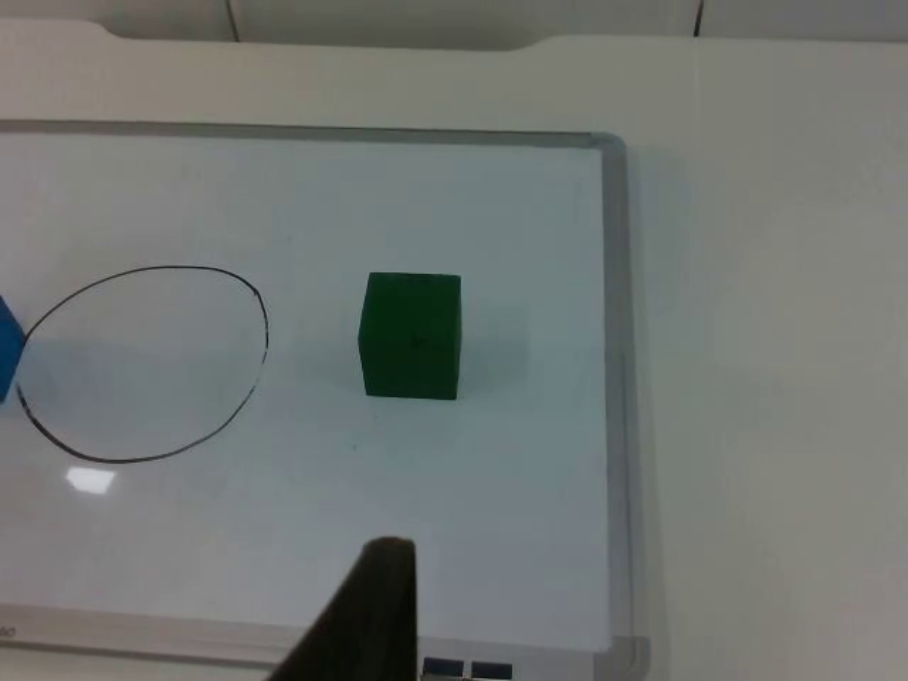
closer one? the green cube at x=412, y=335 / the circle at x=142, y=362
Looks like the green cube.
20 mm: is the green cube at x=412, y=335 wider than that? True or false?
True
Distance, the green cube at x=412, y=335 to the circle at x=142, y=362?
Roughly 169 mm.
